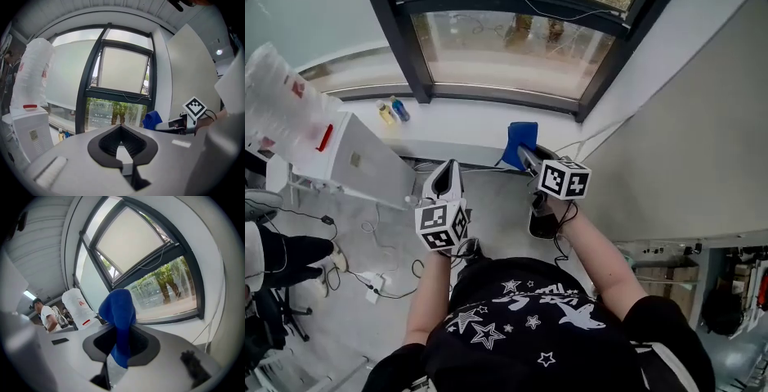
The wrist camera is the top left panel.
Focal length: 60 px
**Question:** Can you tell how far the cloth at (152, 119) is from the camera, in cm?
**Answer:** roughly 19.1 centimetres

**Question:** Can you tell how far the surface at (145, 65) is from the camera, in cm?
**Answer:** roughly 89.7 centimetres

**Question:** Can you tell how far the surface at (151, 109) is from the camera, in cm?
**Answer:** roughly 71.5 centimetres

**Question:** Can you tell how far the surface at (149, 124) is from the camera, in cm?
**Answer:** roughly 19.3 centimetres

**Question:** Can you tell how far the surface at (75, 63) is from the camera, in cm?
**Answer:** roughly 68.2 centimetres

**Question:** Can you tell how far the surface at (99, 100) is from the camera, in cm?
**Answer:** roughly 78.0 centimetres

